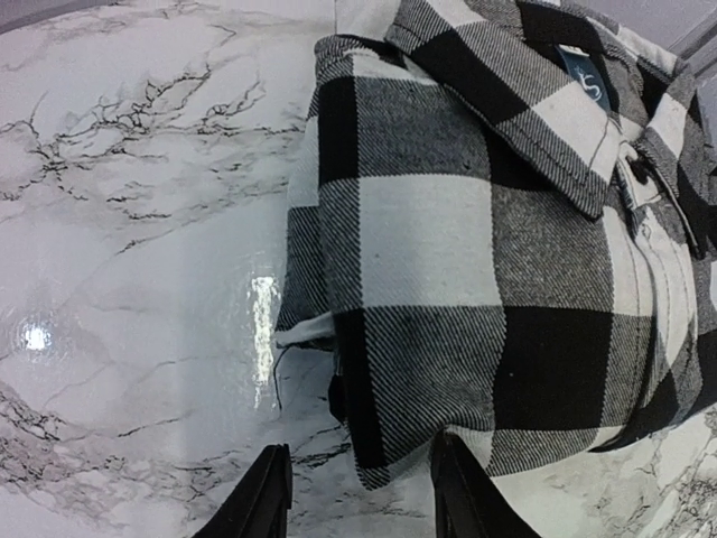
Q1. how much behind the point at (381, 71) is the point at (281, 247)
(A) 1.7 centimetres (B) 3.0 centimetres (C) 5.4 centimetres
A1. B

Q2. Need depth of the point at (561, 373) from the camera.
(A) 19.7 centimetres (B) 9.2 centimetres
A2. B

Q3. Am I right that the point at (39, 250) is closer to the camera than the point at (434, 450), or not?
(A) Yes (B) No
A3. B

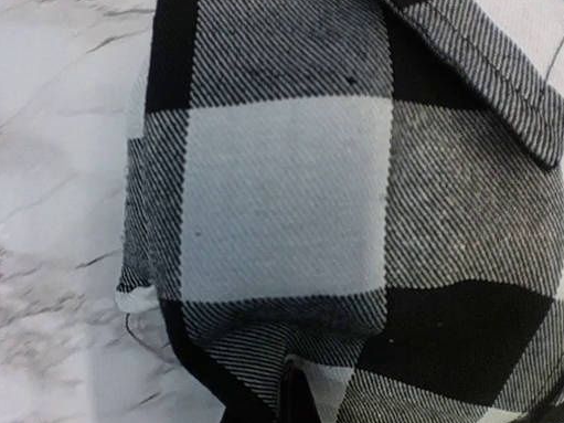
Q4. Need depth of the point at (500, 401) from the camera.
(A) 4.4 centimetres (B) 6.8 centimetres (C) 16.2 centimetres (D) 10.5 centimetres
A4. B

